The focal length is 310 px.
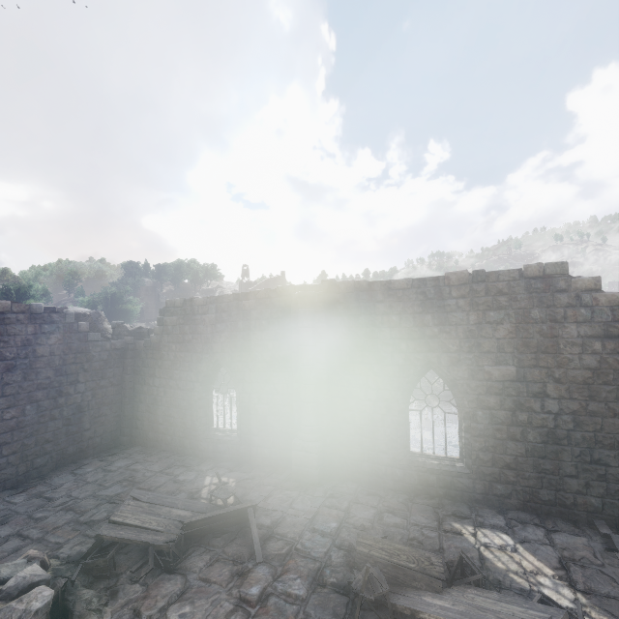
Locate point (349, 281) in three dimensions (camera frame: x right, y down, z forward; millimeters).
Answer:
(1403, -964, 10820)

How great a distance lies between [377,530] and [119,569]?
6.24m

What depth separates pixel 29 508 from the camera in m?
9.69

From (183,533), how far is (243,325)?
6.93 meters

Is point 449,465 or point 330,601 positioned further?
point 449,465

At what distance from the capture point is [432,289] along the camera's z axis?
988 centimetres

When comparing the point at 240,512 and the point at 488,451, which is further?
the point at 488,451

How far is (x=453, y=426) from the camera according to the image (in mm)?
30844

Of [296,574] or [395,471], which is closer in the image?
[296,574]

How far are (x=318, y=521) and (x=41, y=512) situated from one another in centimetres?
853

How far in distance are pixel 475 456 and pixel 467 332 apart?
3.70m

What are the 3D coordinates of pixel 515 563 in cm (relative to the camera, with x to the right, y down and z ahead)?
(457, 565, 689)

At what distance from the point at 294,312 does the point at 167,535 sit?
722cm

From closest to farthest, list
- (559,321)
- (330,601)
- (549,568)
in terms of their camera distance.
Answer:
(330,601) → (549,568) → (559,321)

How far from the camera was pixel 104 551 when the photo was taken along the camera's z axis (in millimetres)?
7715

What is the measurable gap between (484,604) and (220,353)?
10702 mm

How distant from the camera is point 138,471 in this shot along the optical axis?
12039 mm

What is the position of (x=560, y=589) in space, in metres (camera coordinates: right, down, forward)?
(5.02, 5.60, 6.19)

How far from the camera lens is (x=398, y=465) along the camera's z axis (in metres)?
10.0

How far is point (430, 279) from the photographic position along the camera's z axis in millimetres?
9914

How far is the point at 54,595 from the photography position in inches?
231

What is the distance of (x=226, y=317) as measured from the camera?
12875mm

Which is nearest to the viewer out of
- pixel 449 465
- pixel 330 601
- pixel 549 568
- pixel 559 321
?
pixel 330 601
